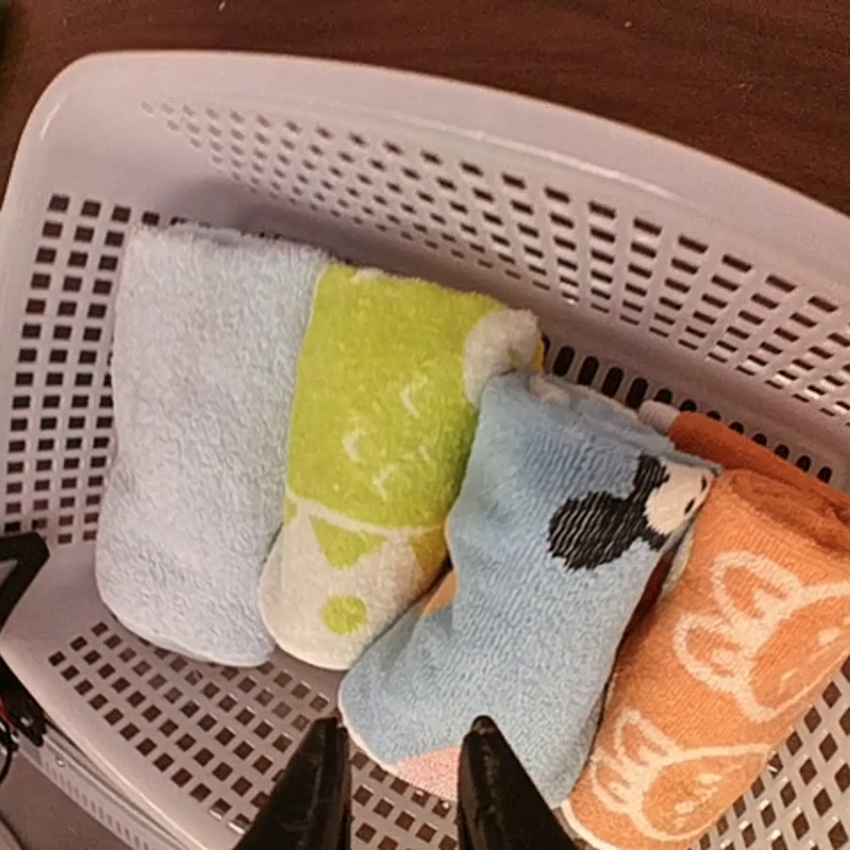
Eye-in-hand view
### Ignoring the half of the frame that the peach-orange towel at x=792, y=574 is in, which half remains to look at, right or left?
Left.

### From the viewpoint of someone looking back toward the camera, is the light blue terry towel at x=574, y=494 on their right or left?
Left.

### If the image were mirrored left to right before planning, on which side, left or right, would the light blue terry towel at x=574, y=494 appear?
Left.

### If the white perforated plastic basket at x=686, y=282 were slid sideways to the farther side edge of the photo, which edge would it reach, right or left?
Left.

